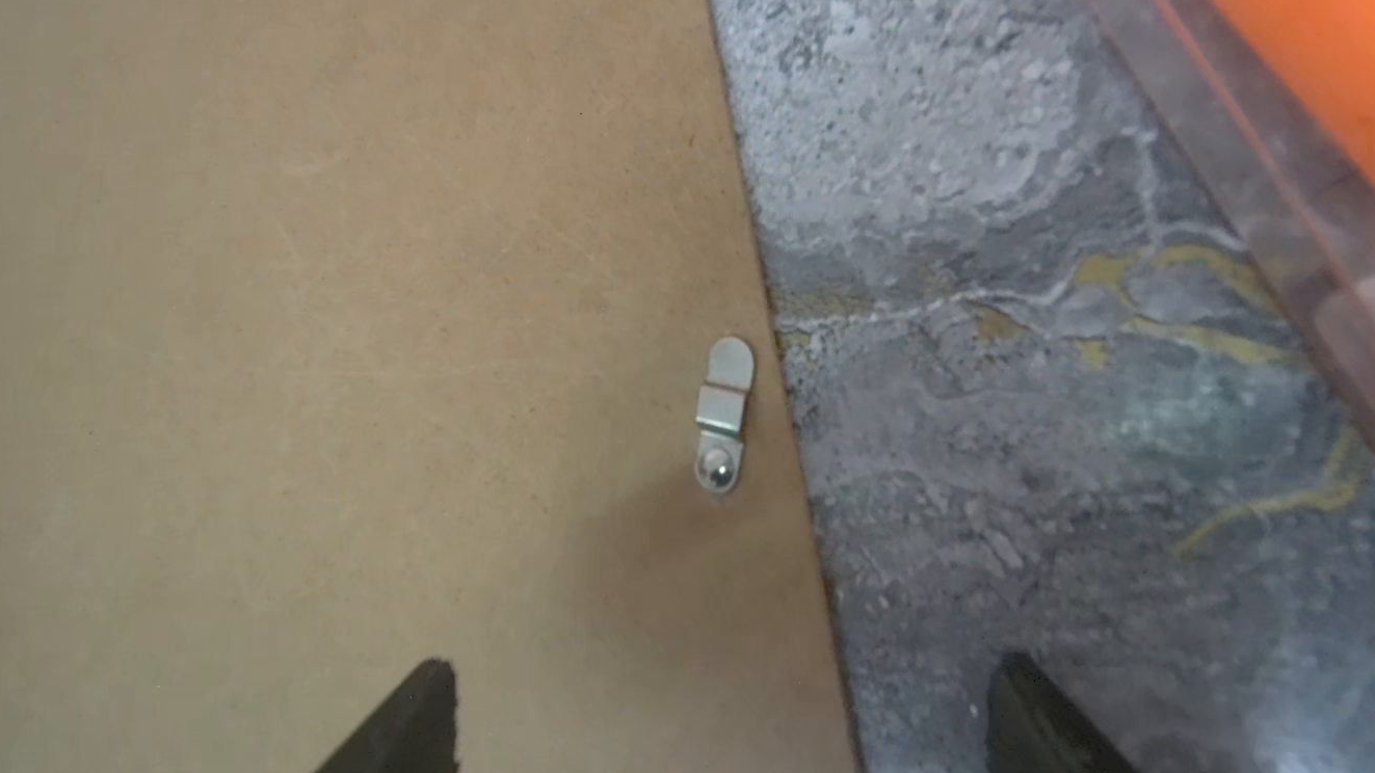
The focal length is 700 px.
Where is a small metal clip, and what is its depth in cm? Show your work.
Location: (729, 374)
Opposite edges: (711, 491), (732, 338)
Apparent size = sqrt((732 - 711)^2 + (491 - 338)^2) = 154 px
Real size ≈ 2.3 cm
Distance from the camera = focal length * real size / apparent size = 700 * 2.3 / 154 = 10.5 cm
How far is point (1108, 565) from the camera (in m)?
0.093
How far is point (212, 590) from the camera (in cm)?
15.7
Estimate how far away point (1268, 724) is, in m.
0.085
